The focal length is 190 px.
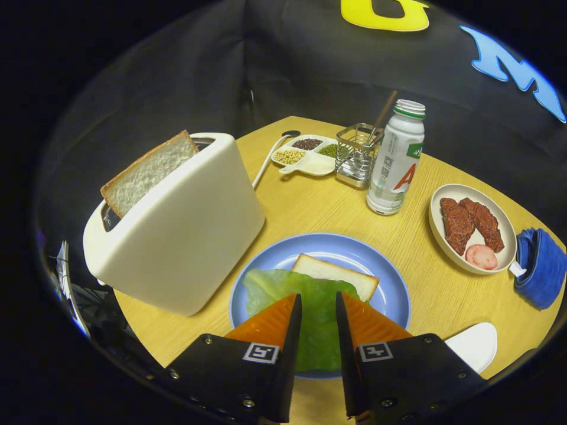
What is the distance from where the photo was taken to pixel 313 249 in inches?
9.45

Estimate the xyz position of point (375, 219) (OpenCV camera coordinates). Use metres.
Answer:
(0.145, 0.013, 0.278)

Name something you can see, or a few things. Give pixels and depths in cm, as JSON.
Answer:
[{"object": "blue plate", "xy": [383, 260], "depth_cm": 19.3}, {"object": "bread", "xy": [336, 274], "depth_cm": 19.7}]

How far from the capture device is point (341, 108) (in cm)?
50.9

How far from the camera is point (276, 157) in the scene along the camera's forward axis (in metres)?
0.430

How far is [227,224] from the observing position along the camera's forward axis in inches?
8.51

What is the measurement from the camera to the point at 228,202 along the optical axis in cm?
20.7

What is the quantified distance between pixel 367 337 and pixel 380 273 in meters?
0.148

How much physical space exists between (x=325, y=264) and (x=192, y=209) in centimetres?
16.0

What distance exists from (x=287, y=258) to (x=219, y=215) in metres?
0.106

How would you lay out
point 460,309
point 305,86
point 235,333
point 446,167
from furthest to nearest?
point 305,86 > point 446,167 > point 460,309 > point 235,333

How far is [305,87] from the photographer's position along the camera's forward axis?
1.727ft

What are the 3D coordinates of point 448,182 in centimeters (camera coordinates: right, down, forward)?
(36.2, -8.3, 29.9)

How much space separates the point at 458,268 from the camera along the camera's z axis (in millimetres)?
172

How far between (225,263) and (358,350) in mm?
205

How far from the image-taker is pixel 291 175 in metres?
0.397

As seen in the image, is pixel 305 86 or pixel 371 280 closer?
pixel 371 280
